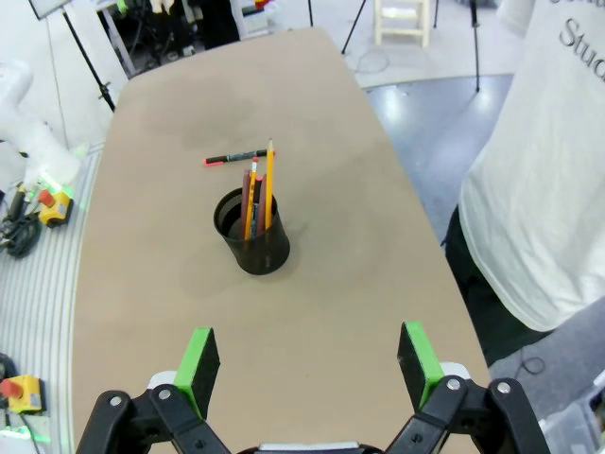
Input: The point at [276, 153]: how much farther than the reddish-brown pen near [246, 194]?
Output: 18.0 centimetres
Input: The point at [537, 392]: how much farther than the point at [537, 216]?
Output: 65.2 centimetres
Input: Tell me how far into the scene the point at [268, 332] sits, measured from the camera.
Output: 44.1 centimetres
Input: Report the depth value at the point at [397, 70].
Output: 224.4 centimetres
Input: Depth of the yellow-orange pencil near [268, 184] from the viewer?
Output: 42.1 centimetres
